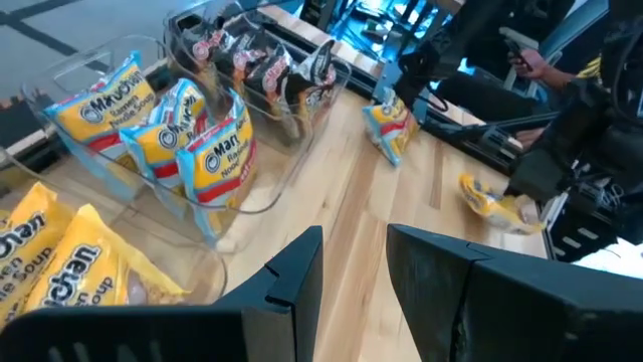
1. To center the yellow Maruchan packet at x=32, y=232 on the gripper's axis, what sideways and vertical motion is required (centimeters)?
You'd move 22.3 cm to the left and 5.8 cm down.
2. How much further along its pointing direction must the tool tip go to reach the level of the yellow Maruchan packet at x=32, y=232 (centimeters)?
About 11.1 cm.
